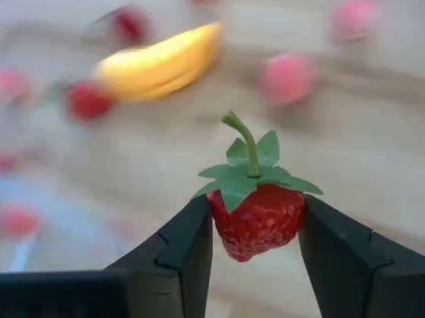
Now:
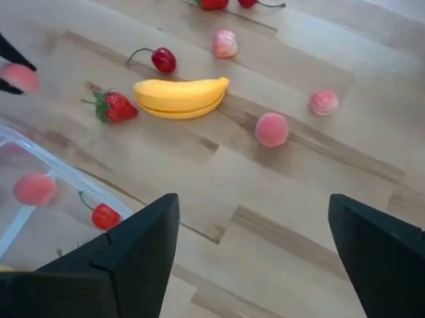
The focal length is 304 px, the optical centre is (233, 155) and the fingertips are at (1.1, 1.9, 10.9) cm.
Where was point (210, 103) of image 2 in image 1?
[201, 60]
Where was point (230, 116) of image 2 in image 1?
[229, 73]
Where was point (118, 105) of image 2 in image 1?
[81, 100]
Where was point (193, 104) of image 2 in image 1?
[180, 67]
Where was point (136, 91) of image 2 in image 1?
[104, 70]
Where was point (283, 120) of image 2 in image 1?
[303, 61]
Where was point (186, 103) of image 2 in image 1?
[170, 67]
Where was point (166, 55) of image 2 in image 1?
[129, 15]
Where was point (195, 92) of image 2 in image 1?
[178, 51]
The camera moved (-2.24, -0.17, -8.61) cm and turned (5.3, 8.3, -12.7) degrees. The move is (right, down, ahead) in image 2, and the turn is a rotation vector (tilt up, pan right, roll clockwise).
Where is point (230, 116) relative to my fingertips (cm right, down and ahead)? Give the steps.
Same point in image 1: (229, 73)
Lens distortion: small
With the camera's turn undone = (229, 73) rotated by (-5.3, -8.3, 12.7) degrees = (200, 98)
Parallax in x = 200 - 230 = -30 px
Pixels from centre = 200 - 233 = -33 px
Depth = (focal length * move right - pixels from centre * move ahead) / parallax = (304 * (-2.24) - (-33) * (-8.61)) / (-30) = (-680.96 - 284.13) / (-30) = -965.09 / (-30) = 32.2 cm
Right of the camera = (x - centre x) * depth / focal length = (230 - 233) * 32.2 / 304 = -0.3 cm
Down from the camera = (y - centre y) * depth / focal length = (116 - 155) * 32.2 / 304 = -4.1 cm
Offset = (right, down, depth) - fingertips = (-0.3, -4.1, 32.2) - (1.1, 1.9, 10.9) = (-1.4, -6.0, 21.3) cm
Is that point where the fingertips would close? no
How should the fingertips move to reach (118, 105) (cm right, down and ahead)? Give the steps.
Same point in image 1: (81, 100)
Lens distortion: small
With the camera's turn undone = (81, 100) rotated by (-5.3, -8.3, 12.7) degrees = (39, 86)
Parallax in x = 39 - 118 = -79 px
Pixels from centre = 39 - 233 = -194 px
Depth = (focal length * move right - pixels from centre * move ahead) / parallax = (304 * (-2.24) - (-194) * (-8.61)) / (-79) = (-680.96 - 1670.34) / (-79) = -2351.3 / (-79) = 29.8 cm
Right of the camera = (x - centre x) * depth / focal length = (118 - 233) * 29.8 / 304 = -11.3 cm
Down from the camera = (y - centre y) * depth / focal length = (105 - 155) * 29.8 / 304 = -4.9 cm
Offset = (right, down, depth) - fingertips = (-11.3, -4.9, 29.8) - (1.1, 1.9, 10.9) = (-12.4, -6.8, 18.9) cm
Is that point where the fingertips would close? no
